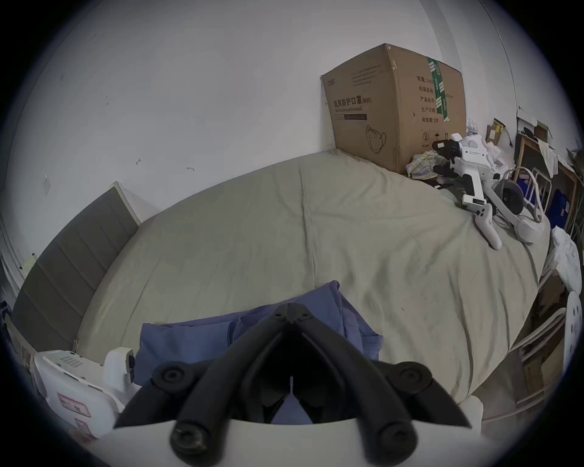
Question: In terms of distance from the camera, does the spot at pixel <416, 326> exceed the spot at pixel <200, 125>?
Answer: No.

Question: What depth does the camera see the spot at pixel <196, 262> at? No need to be exact.
Answer: Approximately 16 inches.

Question: depth of the spot at pixel <199, 186>
No need to be exact.
Answer: Approximately 38 inches.

Question: Would you say the spot at pixel <380, 324> or the spot at pixel <314, 208> is farther from the camera?
Answer: The spot at pixel <314, 208>.

Question: How much distance separates the camera from the spot at pixel <229, 215>? No need to be exact.
Answer: Approximately 22 inches.

Question: The spot at pixel <380, 324> to the spot at pixel <200, 125>, how far? No need to be exact.
Answer: Approximately 45 inches.

